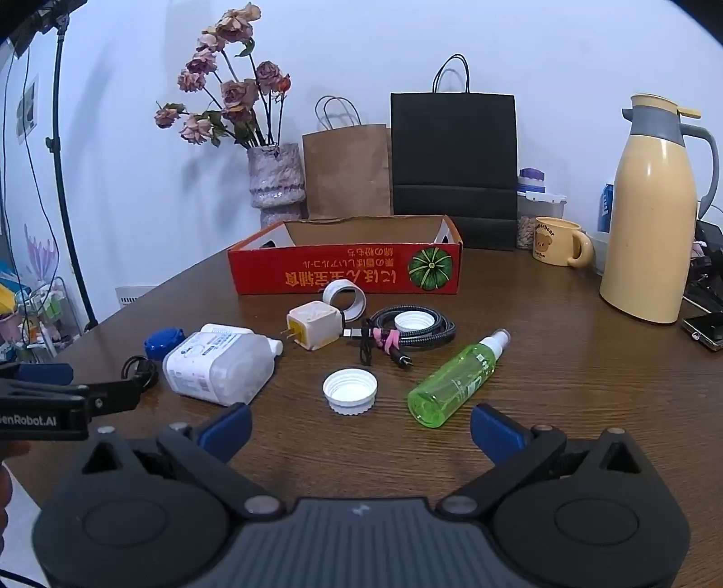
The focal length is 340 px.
Input: how far between the yellow mug at <557, 241> and the open red cardboard box at <345, 267>
Answer in inches. Roughly is fine. Leave out the unit.
Output: 15
Input: How far away does the cream charger plug at <313, 331> sit from the point where this was shot, in inches? Roughly is fine. Leave out the unit.
Output: 13
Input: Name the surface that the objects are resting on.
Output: A dark brown wooden table
Input: is the white cap at <350, 391> thinner than 4 in across
Yes or no?
Output: Yes.
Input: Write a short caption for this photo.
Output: A robot gripper faces a table holding bottles, a charger and an open box.
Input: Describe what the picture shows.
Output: A black gripper with blue pads is in front of a table with a green spray bottle, a clear plastic bottle, a coiled cable, a red box, paper bags, a vase of flowers, a mug and a large jug.
Input: distance from camera to the yellow mug at <557, 241>, in inches? Roughly is fine. Leave out the unit.
Output: 20
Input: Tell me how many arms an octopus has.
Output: An octopus has eight arms.
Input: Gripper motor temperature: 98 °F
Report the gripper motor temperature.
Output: 98 °F
